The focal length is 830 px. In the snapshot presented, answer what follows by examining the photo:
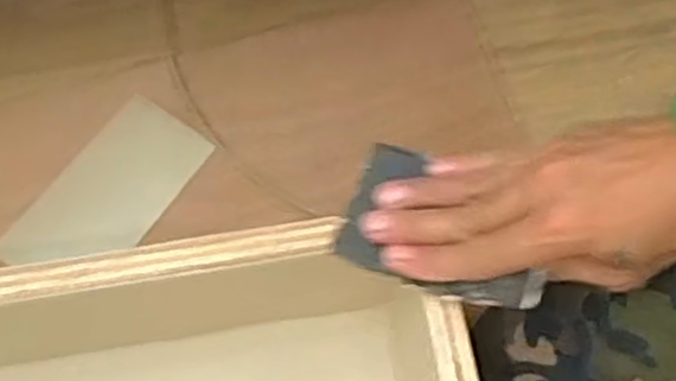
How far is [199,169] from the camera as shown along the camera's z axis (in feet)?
2.115

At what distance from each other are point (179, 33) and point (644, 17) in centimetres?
40.4

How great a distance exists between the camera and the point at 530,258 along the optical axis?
0.410 metres

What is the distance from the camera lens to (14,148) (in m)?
0.650

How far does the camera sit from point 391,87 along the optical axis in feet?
2.206

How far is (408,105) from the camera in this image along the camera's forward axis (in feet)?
2.190

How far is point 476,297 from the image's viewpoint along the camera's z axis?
0.433m

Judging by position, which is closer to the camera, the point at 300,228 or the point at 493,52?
the point at 300,228

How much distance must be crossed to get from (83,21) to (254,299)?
287 millimetres

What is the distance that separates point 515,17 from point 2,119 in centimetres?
43.7

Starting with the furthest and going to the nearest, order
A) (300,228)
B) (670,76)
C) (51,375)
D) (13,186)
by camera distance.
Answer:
(670,76) → (13,186) → (51,375) → (300,228)

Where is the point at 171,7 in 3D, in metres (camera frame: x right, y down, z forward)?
(-0.141, -0.155, 0.700)

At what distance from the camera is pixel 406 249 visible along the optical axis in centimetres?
45.2

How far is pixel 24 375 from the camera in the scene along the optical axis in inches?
22.74

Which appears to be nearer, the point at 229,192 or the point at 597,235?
the point at 597,235

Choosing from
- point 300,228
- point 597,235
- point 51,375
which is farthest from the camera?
point 51,375

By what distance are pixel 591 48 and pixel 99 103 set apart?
416mm

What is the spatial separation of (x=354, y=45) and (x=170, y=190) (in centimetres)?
19.1

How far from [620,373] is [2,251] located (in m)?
0.438

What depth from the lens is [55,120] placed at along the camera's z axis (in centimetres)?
66.0

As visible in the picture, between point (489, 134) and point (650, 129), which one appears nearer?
point (650, 129)

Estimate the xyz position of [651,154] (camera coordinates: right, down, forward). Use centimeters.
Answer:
(15.2, -1.7, 40.2)

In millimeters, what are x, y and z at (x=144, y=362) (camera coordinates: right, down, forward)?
(-137, 122, 584)
